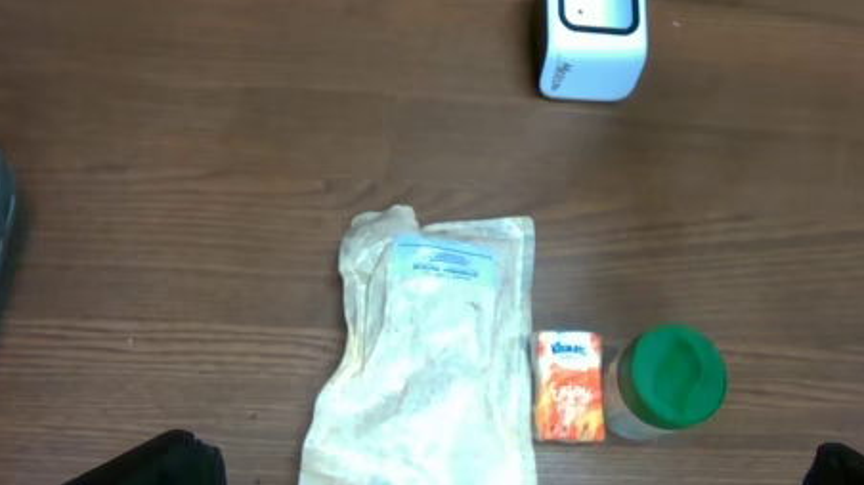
Quick one: is the bottle under 100mm wide?
Answer:
Yes
Tell me how far into the scene the bottle sits, measured from the camera. In millimeters, please. A rough figure will do.
Answer:
392mm
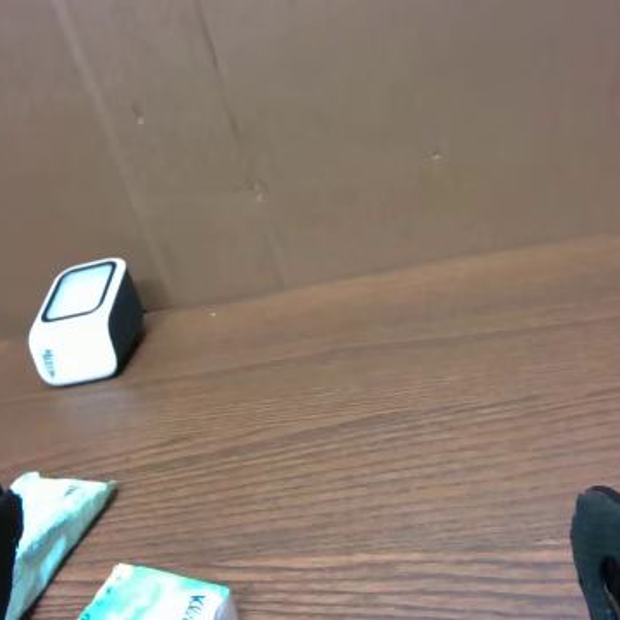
Quick one: is the white barcode scanner under 50mm wide?
Answer:
No
Tell me how far into the scene the white barcode scanner sits, measured from the camera. In millimeters, please. A rough figure will do.
Answer:
549mm
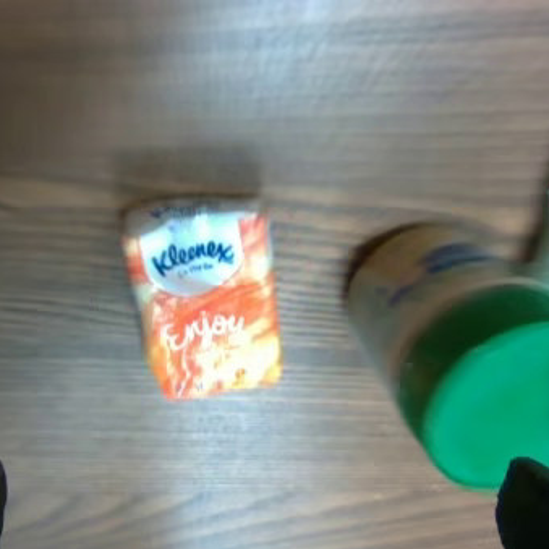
Quick one: is the orange packet under 100mm wide?
Answer:
Yes
Tell me how far into the scene the orange packet sits, measured from the camera. In millimeters, please. A rough figure will do.
Answer:
179mm
